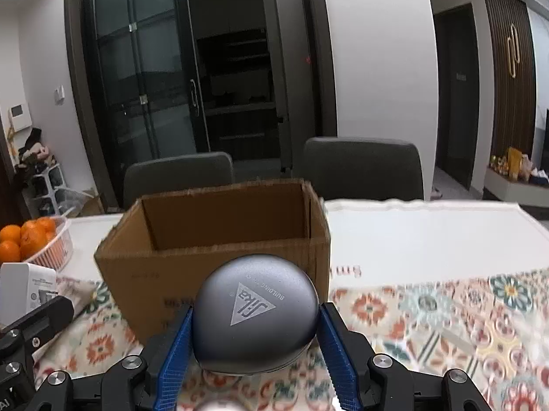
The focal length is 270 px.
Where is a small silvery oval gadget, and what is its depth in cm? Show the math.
Location: (255, 314)
Endpoints: (194, 314), (317, 314)
Apparent span = 317 - 194 = 123 px
Physical span: about 5.1 cm
Distance from the camera = focal length * physical span / apparent span = 270 * 5.1 / 123 = 11.2 cm
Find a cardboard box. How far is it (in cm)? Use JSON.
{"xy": [155, 261], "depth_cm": 22.6}
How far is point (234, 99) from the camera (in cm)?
149.9
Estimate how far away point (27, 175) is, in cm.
134.8
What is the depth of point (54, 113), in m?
1.345
